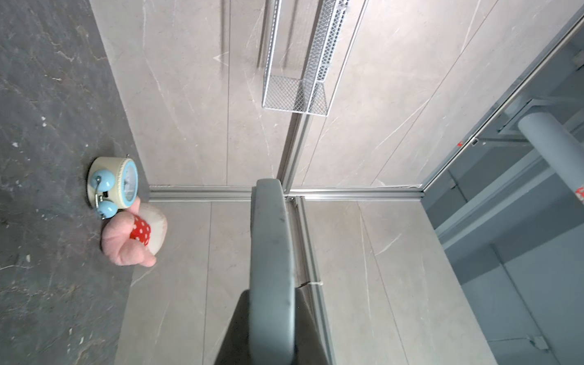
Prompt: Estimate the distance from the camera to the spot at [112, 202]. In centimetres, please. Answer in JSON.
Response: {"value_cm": 42.8}

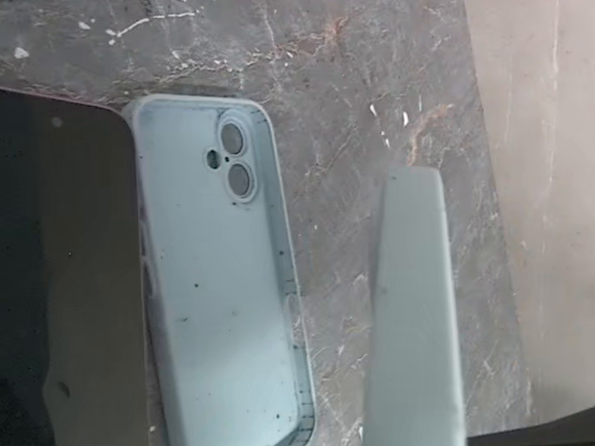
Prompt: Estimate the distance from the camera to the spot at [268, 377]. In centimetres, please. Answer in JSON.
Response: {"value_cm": 27.3}

